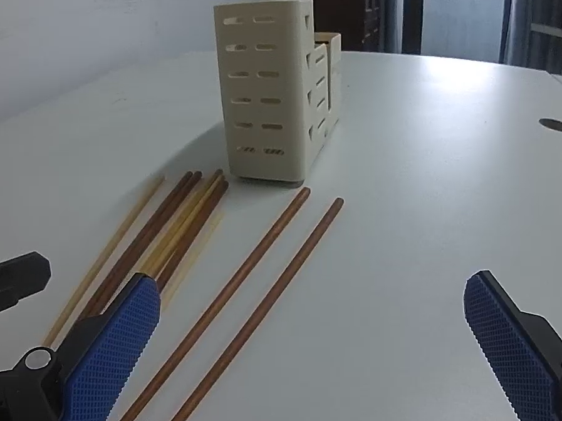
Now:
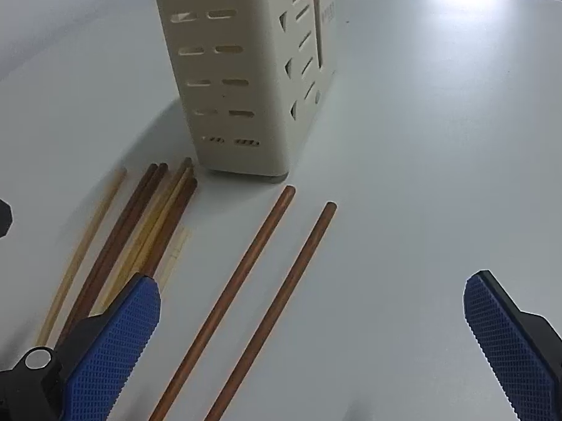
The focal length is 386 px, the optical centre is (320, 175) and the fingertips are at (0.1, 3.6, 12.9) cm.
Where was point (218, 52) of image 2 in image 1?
[259, 76]
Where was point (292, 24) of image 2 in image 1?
[313, 65]
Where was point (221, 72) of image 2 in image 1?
[260, 92]
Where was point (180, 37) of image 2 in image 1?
[231, 62]
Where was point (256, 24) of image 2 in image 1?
[290, 57]
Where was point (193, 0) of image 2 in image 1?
[245, 35]
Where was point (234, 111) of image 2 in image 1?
[266, 124]
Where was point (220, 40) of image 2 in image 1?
[262, 67]
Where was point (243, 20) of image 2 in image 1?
[281, 53]
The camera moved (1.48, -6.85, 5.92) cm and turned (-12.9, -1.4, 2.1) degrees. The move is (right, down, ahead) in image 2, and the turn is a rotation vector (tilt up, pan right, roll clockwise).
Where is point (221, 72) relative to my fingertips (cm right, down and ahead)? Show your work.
In image 1: (260, 92)
Lens distortion: small
With the camera's turn undone = (260, 92) rotated by (12.9, 1.4, -2.1) degrees = (260, -2)
Parallax in y = -2 − 72 = -74 px
Pixels from centre = -2 − 175 = -177 px
Depth = (focal length × move down − pixels from centre × move ahead) ÷ parallax = (386 × (-6.85) − (-177) × 5.92) ÷ (-74) = (-2644.1 − (-1047.84)) ÷ (-74) = -1596.26 ÷ (-74) = 21.6 cm
Right of the camera ≈ -5.8 cm
Down from the camera ≈ -6.1 cm
From the fingertips = (right, down, depth) − fingertips = (-5.8, -6.1, 21.6) − (0.1, 3.6, 12.9) = (-5.9, -9.7, 8.7) cm
If I closed now, would that point be between the fingertips? no
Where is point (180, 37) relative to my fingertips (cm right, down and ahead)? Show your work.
In image 1: (231, 62)
Lens distortion: too large to triangulate
Depth ≈ 21.2 cm
Right of the camera ≈ -8.5 cm
Down from the camera ≈ -8.4 cm
From the fingertips = (right, down, depth) − fingertips = (-8.5, -8.4, 21.2) − (0.1, 3.6, 12.9) = (-8.6, -12.0, 8.3) cm
If I closed now, would that point be between the fingertips? no
